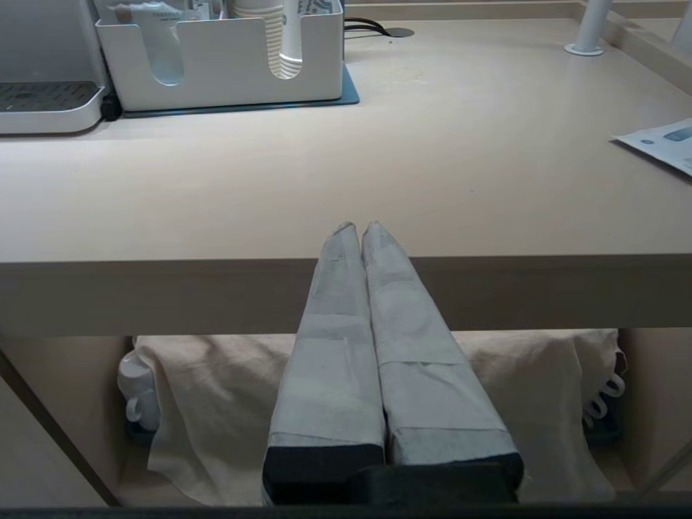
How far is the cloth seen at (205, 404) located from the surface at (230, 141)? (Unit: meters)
Approximately 0.394 m.

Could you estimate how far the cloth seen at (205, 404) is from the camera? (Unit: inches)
27.0 in.

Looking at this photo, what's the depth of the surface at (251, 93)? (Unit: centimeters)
About 57.1 cm from the camera.

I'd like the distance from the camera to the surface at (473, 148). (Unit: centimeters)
Roughly 51.1 cm from the viewpoint.

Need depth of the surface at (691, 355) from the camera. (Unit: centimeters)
Roughly 61.8 cm.

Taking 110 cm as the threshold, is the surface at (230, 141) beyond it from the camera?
Nope

